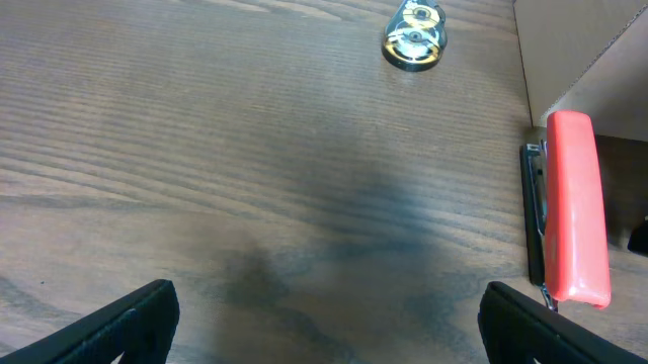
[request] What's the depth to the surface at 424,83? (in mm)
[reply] I'd say 238 millimetres.
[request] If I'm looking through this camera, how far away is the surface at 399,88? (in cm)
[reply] About 23.6 centimetres from the camera.
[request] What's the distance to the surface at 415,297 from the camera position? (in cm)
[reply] Close to 17.0 centimetres.
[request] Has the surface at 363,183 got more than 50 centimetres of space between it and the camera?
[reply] no
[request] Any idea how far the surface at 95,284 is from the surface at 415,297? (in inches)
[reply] It's about 6.6 inches.
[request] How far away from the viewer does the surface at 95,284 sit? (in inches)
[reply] The camera is 6.7 inches from the surface at 95,284.
